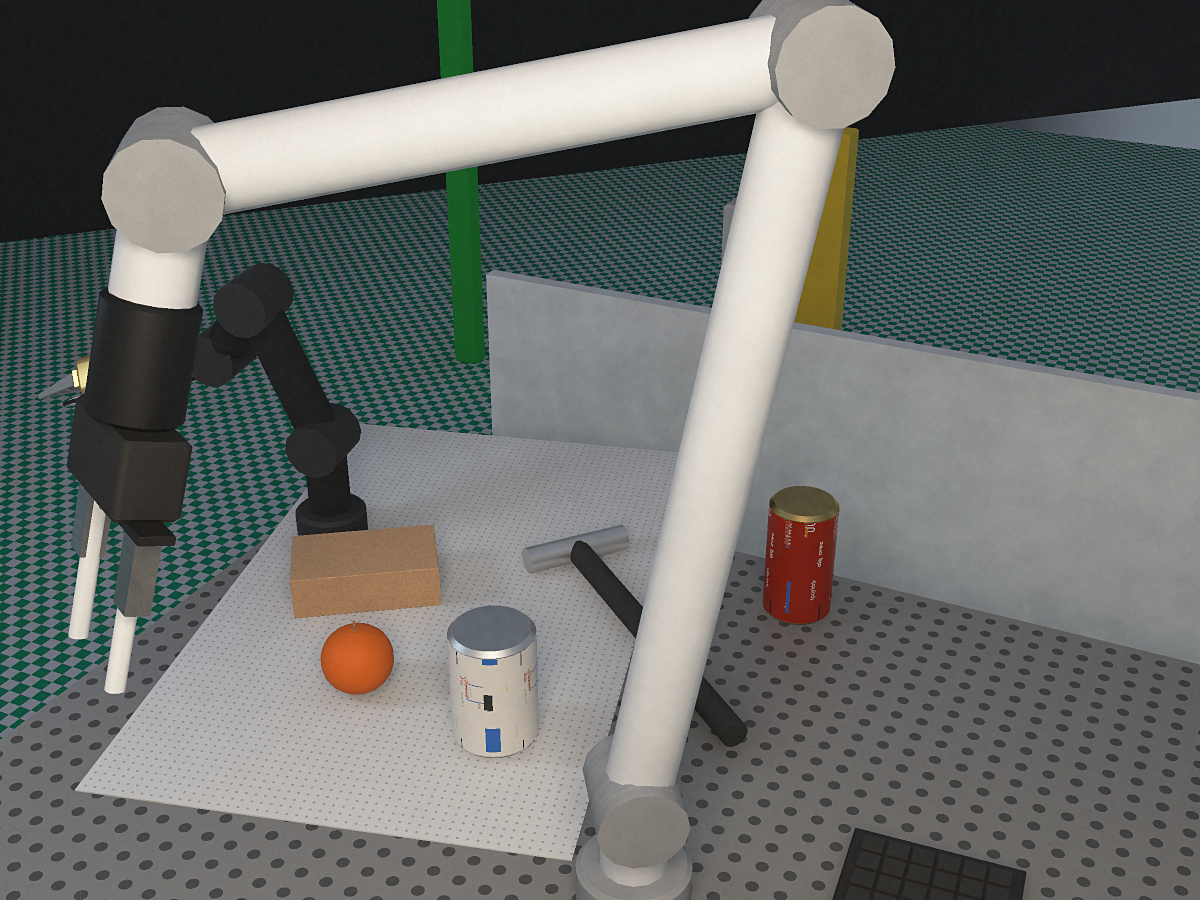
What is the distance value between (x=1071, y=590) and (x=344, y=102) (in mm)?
1197

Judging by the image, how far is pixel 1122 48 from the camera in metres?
5.536

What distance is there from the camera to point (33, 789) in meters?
1.149

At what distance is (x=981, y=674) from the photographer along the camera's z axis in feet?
4.222

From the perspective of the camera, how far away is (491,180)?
4.749m

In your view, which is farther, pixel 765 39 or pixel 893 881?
pixel 893 881

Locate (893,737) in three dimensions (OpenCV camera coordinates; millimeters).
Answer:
(253, 248, 1208)

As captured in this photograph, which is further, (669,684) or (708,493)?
(669,684)

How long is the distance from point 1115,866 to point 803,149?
25.10 inches

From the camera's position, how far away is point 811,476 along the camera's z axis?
176.3 centimetres

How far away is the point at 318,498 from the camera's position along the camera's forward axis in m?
1.457

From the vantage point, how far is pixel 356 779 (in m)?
1.158

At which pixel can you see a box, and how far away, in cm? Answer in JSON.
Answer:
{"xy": [364, 571], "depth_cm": 135.7}

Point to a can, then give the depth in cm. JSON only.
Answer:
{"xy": [493, 681], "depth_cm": 113.9}

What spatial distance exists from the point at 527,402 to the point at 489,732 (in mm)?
802

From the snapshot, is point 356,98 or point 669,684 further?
point 669,684

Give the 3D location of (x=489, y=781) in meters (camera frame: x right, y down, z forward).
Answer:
(-0.091, 0.273, 1.156)

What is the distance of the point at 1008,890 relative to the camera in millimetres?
1029

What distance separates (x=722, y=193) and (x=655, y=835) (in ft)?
12.690
